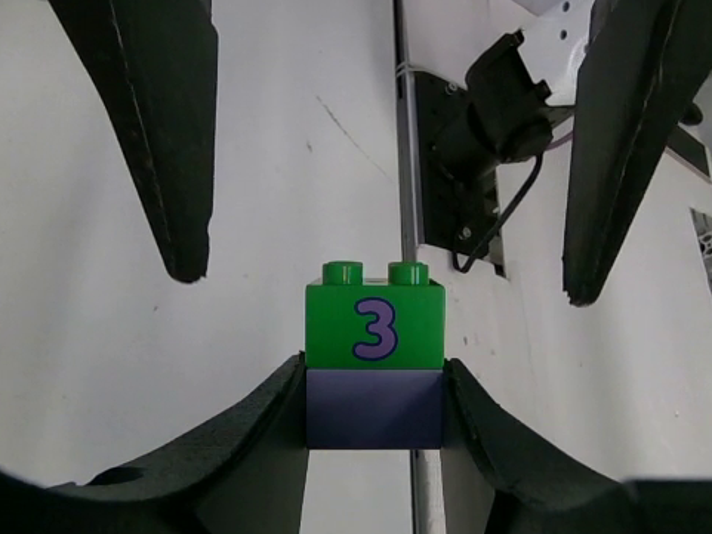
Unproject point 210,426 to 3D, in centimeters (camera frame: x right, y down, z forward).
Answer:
(-2.4, 2.7, 9.7)

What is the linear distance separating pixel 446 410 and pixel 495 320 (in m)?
0.42

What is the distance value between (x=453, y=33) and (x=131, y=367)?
504mm

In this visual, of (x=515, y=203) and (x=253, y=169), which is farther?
(x=515, y=203)

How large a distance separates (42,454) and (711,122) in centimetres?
121.6

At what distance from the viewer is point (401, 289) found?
0.422 ft

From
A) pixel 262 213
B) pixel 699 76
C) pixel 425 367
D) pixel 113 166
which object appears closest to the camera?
pixel 699 76

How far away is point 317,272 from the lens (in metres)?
0.46

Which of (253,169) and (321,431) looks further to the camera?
(253,169)

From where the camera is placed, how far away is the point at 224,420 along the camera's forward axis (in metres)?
0.10

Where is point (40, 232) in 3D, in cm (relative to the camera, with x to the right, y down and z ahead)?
(-19.2, -2.0, 36.7)

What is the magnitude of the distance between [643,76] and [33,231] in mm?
362

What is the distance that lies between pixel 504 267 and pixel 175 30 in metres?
0.49

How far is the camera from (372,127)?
54.9 cm

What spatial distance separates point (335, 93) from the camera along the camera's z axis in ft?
1.77

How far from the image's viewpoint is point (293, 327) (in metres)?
0.43

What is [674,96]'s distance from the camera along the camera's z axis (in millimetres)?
98

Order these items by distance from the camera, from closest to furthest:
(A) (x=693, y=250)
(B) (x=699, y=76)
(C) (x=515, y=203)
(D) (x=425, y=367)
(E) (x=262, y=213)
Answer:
(B) (x=699, y=76) → (D) (x=425, y=367) → (E) (x=262, y=213) → (C) (x=515, y=203) → (A) (x=693, y=250)

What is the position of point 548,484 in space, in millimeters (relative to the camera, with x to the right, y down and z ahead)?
(24, 27, 69)

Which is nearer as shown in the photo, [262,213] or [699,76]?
[699,76]

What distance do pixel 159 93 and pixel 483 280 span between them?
0.46 metres

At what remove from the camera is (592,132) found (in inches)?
4.83

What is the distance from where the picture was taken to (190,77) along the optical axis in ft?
0.42
